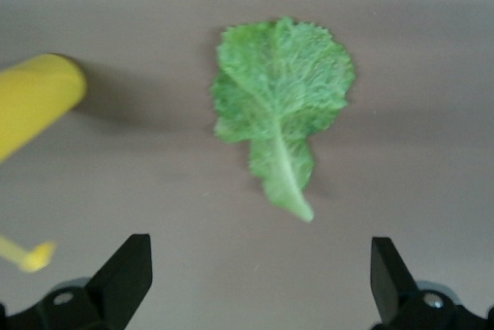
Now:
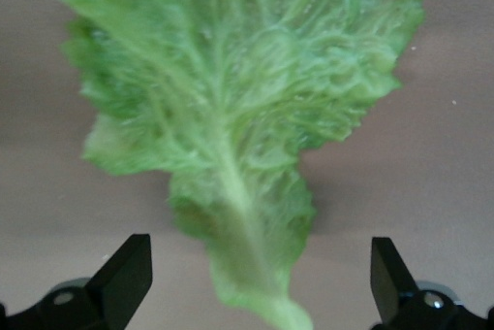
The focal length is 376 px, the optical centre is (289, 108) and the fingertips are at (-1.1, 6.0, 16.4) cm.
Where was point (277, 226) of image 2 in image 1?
[296, 167]
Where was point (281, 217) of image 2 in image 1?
[298, 163]
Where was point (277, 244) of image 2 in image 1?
[297, 174]
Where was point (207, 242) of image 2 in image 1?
[266, 172]
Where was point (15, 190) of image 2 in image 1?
[170, 155]
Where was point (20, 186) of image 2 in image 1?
[173, 153]
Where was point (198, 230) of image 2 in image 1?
[262, 167]
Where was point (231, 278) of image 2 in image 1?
[276, 189]
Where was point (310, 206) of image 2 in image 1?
[311, 160]
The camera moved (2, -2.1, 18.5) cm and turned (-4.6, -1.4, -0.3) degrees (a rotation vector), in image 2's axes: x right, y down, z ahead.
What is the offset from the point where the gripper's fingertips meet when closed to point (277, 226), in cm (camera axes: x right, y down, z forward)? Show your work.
Same point in image 1: (296, 167)
Lens distortion: small
Without the rotation = (296, 167) rotated by (4.6, 1.4, 0.3) degrees = (305, 136)
Parallax in y = 136 - 226 = -90 px
Pixels from centre = 136 - 108 = 28 px
Depth = (focal length * move down - pixels from centre * move ahead) / parallax = (376 * (-2.1) - 28 * 18.5) / (-90) = (-789.6 - 518) / (-90) = -1307.6 / (-90) = 14.5 cm
Right of the camera = (x - centre x) * depth / focal length = (277 - 289) * 14.5 / 376 = -0.5 cm
Down from the camera = (y - centre y) * depth / focal length = (226 - 108) * 14.5 / 376 = 4.6 cm
From the fingertips = (right, down, depth) - fingertips = (-0.5, 4.6, 14.5) - (-1.1, 6.0, 16.4) = (0.6, -1.4, -1.9) cm
Between the fingers? maybe
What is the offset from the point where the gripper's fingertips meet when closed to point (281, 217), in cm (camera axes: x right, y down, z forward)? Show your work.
Same point in image 1: (298, 163)
Lens distortion: small
Without the rotation = (298, 163) rotated by (4.6, 1.4, 0.3) degrees = (307, 133)
Parallax in y = 133 - 217 = -84 px
Pixels from centre = 133 - 108 = 25 px
Depth = (focal length * move down - pixels from centre * move ahead) / parallax = (376 * (-2.1) - 25 * 18.5) / (-84) = (-789.6 - 462.5) / (-84) = -1252.1 / (-84) = 14.9 cm
Right of the camera = (x - centre x) * depth / focal length = (281 - 289) * 14.9 / 376 = -0.3 cm
Down from the camera = (y - centre y) * depth / focal length = (217 - 108) * 14.9 / 376 = 4.3 cm
From the fingertips = (right, down, depth) - fingertips = (-0.3, 4.3, 14.9) - (-1.1, 6.0, 16.4) = (0.8, -1.7, -1.5) cm
Between the fingers? maybe
